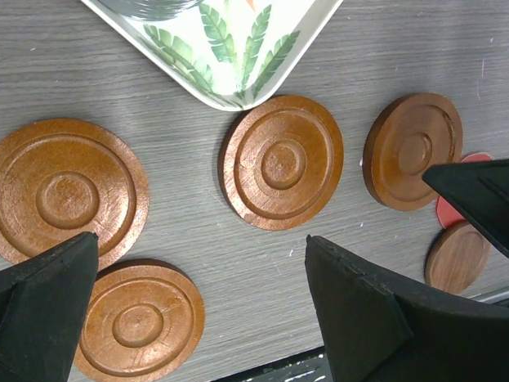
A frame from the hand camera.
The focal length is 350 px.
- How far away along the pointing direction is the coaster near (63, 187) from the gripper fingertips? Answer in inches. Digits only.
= 2.9
